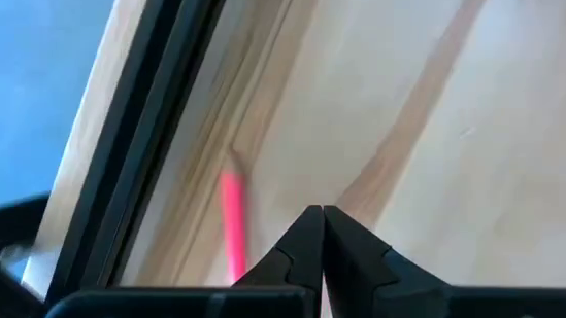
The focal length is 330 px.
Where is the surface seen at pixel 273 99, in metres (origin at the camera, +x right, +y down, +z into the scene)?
(-0.004, -0.025, 0.140)

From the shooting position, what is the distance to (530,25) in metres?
0.123

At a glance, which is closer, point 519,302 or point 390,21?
point 519,302

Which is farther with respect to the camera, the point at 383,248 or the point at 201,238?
the point at 201,238

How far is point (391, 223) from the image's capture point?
0.138m

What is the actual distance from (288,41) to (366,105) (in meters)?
0.041

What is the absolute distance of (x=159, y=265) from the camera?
154 millimetres

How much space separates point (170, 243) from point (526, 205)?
15.2 centimetres

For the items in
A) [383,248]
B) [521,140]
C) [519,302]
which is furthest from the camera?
[521,140]

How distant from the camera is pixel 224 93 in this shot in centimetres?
14.2

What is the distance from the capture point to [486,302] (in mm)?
34

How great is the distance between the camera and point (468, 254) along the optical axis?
135mm

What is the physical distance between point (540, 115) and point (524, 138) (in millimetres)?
10

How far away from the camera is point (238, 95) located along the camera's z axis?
141mm

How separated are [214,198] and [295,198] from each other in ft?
0.116

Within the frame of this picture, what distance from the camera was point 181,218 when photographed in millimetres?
151

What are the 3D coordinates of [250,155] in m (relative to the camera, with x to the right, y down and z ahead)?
(-0.014, -0.001, 0.144)

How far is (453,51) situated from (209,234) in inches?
4.98

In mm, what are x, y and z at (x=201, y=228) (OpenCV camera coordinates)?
(-36, 31, 150)

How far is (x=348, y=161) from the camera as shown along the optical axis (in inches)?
5.43

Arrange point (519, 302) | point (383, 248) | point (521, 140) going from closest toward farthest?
point (519, 302) → point (383, 248) → point (521, 140)

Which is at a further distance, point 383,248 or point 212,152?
point 212,152

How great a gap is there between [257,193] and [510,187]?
0.104 metres
